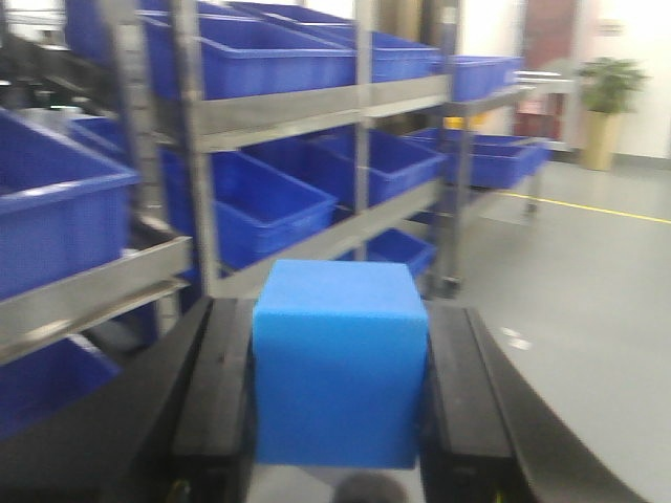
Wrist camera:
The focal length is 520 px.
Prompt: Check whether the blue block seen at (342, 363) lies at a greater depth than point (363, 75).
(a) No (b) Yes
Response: a

